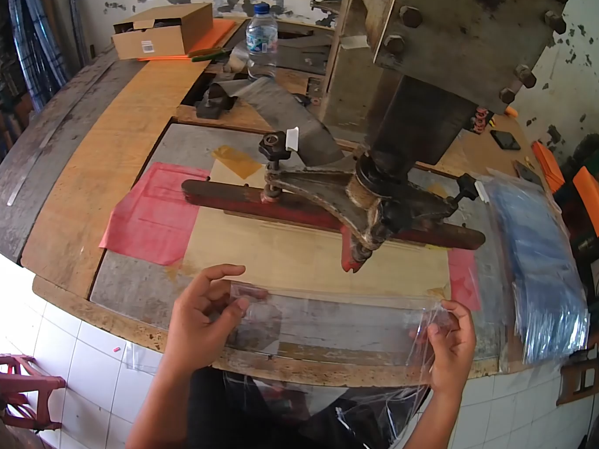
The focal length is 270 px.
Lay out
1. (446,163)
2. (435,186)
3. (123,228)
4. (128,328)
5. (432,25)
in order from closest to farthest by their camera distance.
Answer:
(432,25)
(128,328)
(123,228)
(435,186)
(446,163)

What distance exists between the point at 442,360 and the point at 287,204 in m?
0.309

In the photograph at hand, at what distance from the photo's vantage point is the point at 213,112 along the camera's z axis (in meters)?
0.513

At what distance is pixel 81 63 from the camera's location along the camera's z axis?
113.8cm

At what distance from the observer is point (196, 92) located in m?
0.578

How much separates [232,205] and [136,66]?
0.698 m

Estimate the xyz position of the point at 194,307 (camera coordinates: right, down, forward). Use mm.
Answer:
(-115, 94, 274)

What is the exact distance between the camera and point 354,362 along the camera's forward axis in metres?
0.344

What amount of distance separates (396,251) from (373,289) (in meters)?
0.080

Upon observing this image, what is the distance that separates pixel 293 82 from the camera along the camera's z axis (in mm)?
617

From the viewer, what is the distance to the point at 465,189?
0.276 metres

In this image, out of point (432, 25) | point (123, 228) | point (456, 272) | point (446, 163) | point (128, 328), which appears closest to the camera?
point (432, 25)

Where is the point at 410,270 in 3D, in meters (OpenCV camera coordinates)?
(0.184, 0.077, 0.417)

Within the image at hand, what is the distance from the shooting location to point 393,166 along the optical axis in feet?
0.802

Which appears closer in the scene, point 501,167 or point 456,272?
point 456,272

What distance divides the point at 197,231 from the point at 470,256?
0.508m

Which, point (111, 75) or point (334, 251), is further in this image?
point (111, 75)

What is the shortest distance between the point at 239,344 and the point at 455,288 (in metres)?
0.373

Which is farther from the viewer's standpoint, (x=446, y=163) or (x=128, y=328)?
(x=446, y=163)

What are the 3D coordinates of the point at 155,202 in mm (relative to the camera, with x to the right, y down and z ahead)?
(-242, -36, 409)

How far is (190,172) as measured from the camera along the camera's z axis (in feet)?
1.468

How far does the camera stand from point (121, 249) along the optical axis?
35.9cm

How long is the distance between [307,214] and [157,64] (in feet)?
2.209
